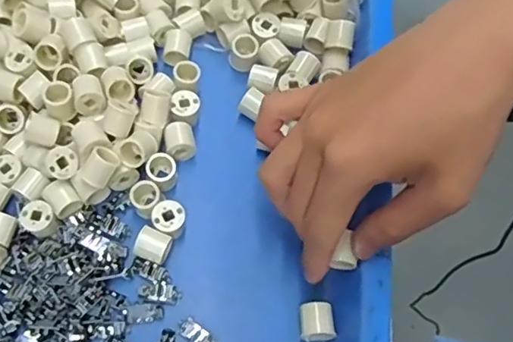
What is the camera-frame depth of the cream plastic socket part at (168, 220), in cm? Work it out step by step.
Opposite edges: (151, 210), (185, 222)
True size parallel to the image plane ~ 2.2 cm
Apparent size = sqrt((185 - 151)**2 + (222 - 210)**2) = 36 px
Focal length ~ 570 px
Distance = focal length * true size / apparent size = 570 * 2.2 / 36 = 34.8 cm
